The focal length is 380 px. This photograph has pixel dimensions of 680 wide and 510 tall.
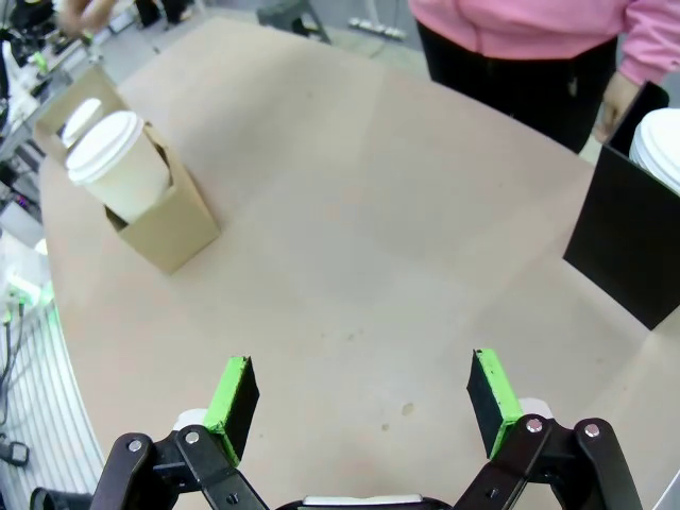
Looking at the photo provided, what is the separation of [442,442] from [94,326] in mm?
427

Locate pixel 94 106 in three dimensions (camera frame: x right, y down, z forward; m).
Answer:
(-0.270, -0.172, 0.339)

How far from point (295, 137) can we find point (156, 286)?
10.02 inches

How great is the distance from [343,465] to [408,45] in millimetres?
2360

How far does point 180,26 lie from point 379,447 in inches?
167.16

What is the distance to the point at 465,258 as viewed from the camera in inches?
13.30

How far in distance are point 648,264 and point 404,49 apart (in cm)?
224.6

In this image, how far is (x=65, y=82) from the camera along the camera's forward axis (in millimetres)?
1556

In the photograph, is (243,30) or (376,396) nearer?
(376,396)

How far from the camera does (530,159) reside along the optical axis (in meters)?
0.370

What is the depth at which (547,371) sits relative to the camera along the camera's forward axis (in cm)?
27.0

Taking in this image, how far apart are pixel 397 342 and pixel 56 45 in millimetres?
2367

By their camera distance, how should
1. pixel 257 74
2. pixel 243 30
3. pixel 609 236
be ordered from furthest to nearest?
pixel 243 30, pixel 257 74, pixel 609 236

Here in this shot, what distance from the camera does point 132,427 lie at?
1.119ft

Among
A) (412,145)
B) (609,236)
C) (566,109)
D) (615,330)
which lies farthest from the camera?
(566,109)

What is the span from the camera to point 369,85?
49.8cm

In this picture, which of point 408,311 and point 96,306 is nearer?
point 408,311

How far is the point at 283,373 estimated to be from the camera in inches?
13.02

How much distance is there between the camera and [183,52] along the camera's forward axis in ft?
2.515

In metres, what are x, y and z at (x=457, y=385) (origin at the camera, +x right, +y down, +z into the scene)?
(0.093, 0.096, 0.287)

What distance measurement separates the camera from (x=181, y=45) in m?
0.801

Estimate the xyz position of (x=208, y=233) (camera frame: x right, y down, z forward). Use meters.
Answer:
(-0.149, -0.035, 0.421)

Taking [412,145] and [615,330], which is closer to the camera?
[615,330]
